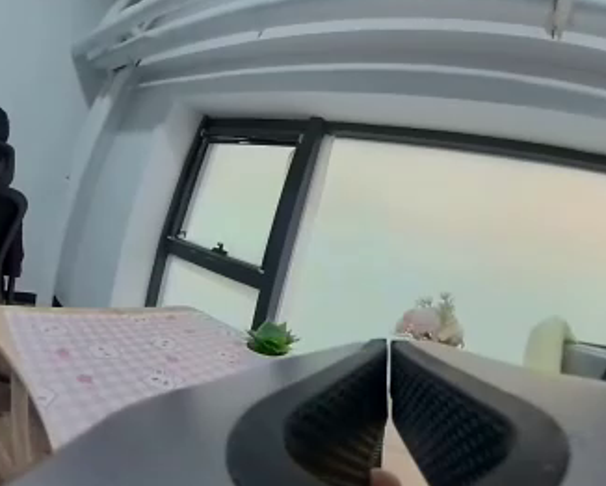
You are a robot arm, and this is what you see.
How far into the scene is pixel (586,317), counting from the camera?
Approximately 79.7 centimeters
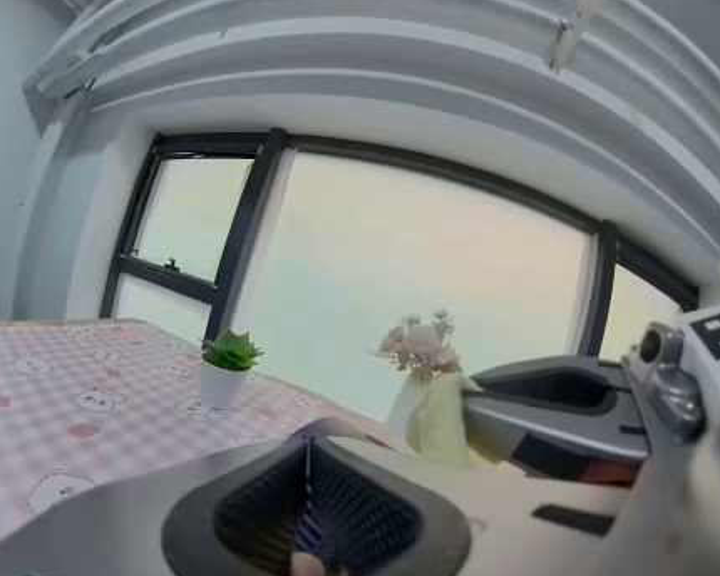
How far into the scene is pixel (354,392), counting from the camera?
Approximately 109.7 centimeters
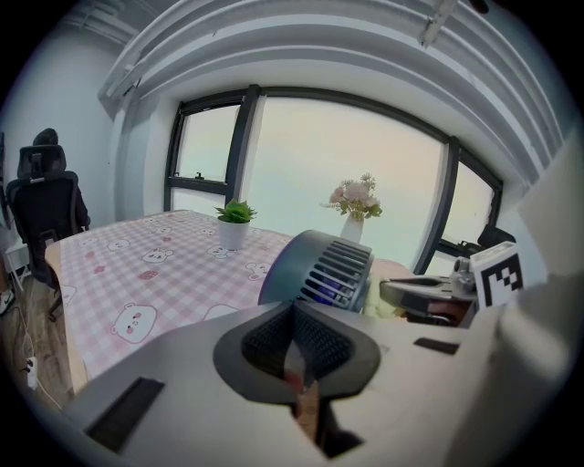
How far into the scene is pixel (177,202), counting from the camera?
Approximately 129.6 centimeters
